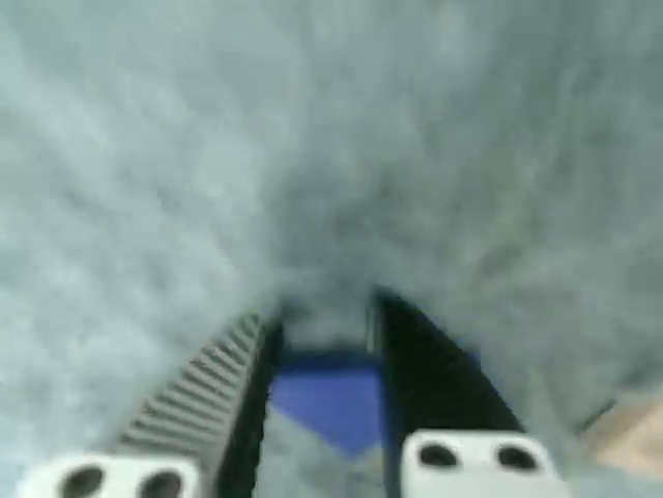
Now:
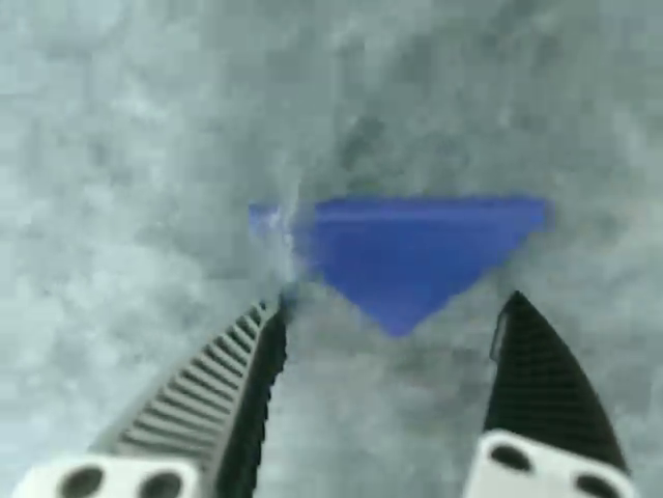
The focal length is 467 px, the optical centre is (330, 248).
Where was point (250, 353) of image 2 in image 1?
on the gripper
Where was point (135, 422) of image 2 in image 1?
on the gripper
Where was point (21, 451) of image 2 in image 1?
out of view
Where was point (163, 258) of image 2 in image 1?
[143, 346]
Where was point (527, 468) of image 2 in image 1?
on the gripper
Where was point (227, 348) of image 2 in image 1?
on the gripper
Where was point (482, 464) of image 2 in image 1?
on the gripper
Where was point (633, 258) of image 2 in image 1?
hidden
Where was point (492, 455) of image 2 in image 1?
on the gripper
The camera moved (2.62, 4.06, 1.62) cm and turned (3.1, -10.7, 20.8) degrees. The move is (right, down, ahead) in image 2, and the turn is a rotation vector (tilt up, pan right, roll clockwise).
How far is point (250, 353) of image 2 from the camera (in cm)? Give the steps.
Same point in image 1: it moves with the camera, so can't triangulate
Estimated depth ~ 10.0 cm
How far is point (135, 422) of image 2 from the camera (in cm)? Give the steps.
Same point in image 1: it moves with the camera, so can't triangulate
Estimated depth ~ 8.2 cm
